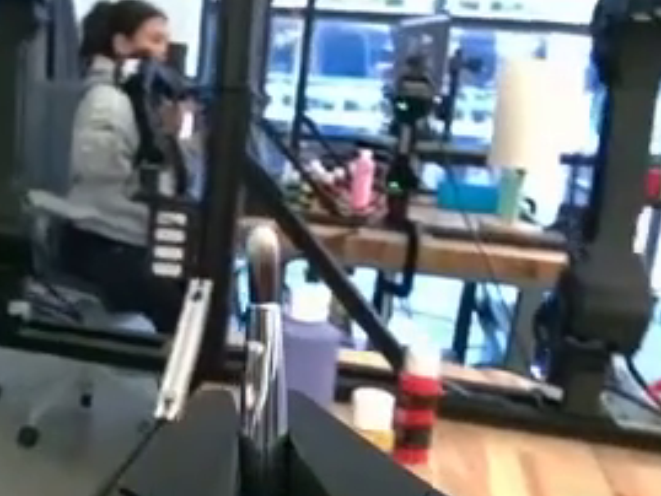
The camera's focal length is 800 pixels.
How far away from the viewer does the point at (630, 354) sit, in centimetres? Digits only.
79.3
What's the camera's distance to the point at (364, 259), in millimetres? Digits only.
1822
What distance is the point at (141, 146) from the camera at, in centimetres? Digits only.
213.7
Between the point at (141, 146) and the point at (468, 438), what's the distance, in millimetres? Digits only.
1581
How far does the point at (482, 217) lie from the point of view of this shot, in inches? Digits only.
87.6
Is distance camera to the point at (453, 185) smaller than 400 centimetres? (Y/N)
Y
